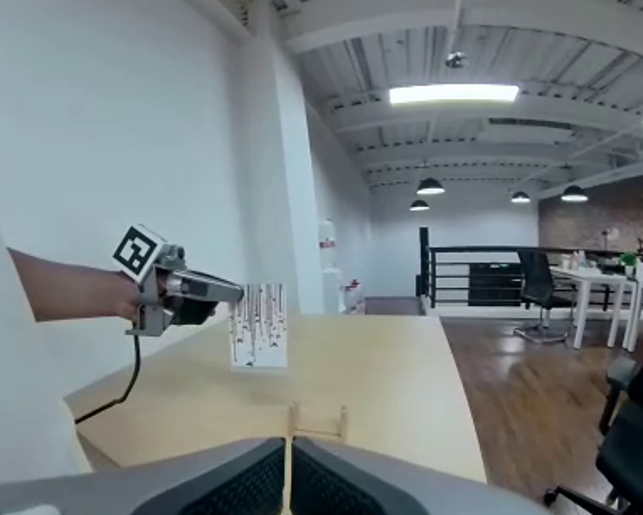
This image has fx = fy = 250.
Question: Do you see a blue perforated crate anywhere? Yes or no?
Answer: No.

Question: In terms of depth, which comes first from the camera: the small wooden holder or the surface at (297,241)?
Answer: small wooden holder

Question: depth check: the surface at (470,362) vs the surface at (450,450), which is farther
Answer: surface at (470,362)

